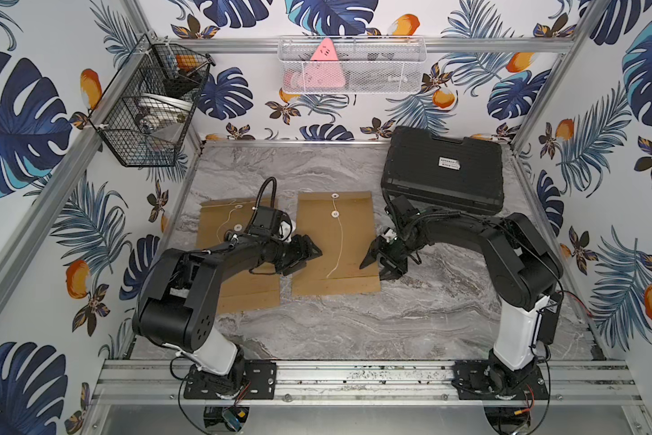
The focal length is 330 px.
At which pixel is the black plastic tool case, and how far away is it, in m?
(468, 171), 1.071 m
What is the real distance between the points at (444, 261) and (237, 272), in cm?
59.6
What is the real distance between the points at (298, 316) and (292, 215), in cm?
30.1
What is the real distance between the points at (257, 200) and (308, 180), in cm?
36.2
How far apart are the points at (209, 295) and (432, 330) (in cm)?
58.8
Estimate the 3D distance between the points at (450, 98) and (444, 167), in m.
0.246
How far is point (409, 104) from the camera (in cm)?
114.9
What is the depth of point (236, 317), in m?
0.855
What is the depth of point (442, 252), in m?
0.971
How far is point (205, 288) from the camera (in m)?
0.473
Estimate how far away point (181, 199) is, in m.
1.140
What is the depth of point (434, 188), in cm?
102.2
